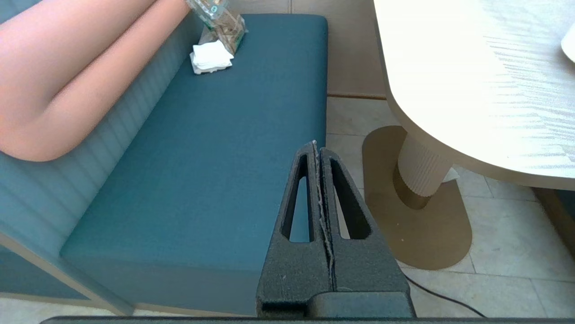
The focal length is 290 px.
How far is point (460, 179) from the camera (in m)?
1.296
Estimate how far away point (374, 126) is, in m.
1.543
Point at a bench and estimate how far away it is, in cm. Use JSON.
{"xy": [216, 149], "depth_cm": 78.0}
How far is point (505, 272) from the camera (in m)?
1.027
